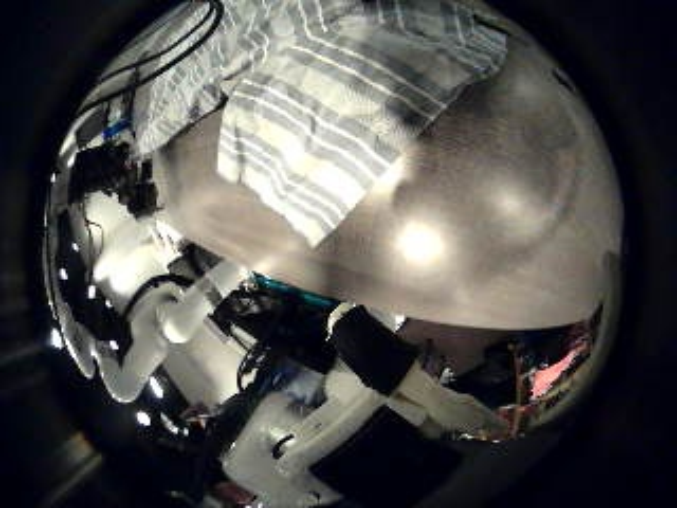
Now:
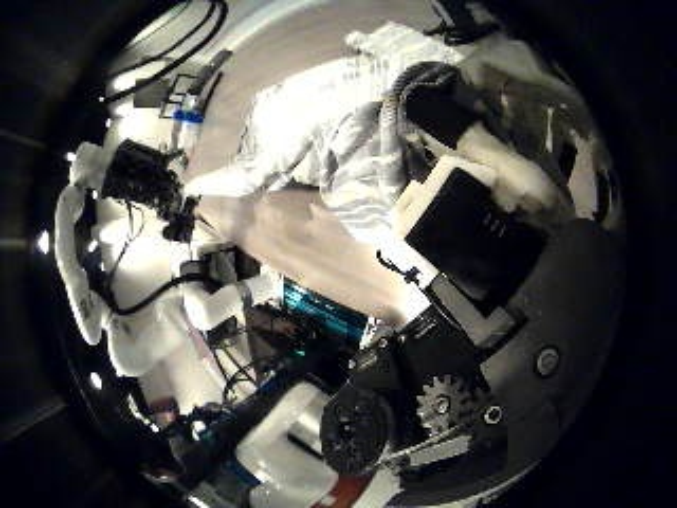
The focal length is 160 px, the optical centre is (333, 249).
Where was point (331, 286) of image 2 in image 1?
[277, 269]
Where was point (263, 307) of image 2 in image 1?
[240, 293]
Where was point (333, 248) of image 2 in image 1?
[258, 221]
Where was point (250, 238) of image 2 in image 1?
[191, 228]
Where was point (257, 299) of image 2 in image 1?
[224, 290]
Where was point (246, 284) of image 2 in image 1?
[208, 278]
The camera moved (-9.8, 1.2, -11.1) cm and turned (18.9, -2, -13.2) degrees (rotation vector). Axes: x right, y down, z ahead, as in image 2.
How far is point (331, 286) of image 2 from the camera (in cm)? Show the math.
Same point in image 1: (277, 269)
Lens distortion: small
Corrected for the turn = (277, 269) rotated by (-18.9, 2, 13.2) degrees = (269, 311)
Disparity in x = 269 - 331 = -62 px
Pixels from centre = 269 - 333 = -64 px
Depth = (focal length · move right - pixels from centre · move ahead) / disparity = (160 · (-9.8) - (-64) · (-11.1)) / (-62) = (-1568 - 710.4) / (-62) = -2278.4 / (-62) = 36.7 cm
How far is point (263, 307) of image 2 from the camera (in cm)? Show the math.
Same point in image 1: (240, 293)
Lens distortion: too large to triangulate
Depth ≈ 60.1 cm
